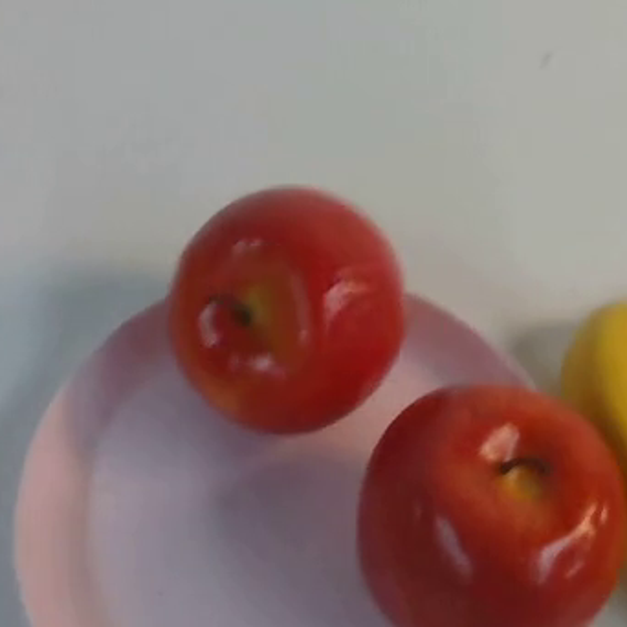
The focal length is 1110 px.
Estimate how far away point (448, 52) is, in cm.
54.6
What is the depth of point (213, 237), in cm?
34.6
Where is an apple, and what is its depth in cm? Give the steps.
Position in the image: (285, 307)
Edges: (202, 394), (372, 224)
Size in pixels = sqrt((372 - 202)**2 + (394 - 224)**2) = 240 px
Physical size ~ 7.4 cm
Distance from the camera = focal length * physical size / size in pixels = 1110 * 7.4 / 240 = 34.2 cm
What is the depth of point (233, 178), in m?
0.47
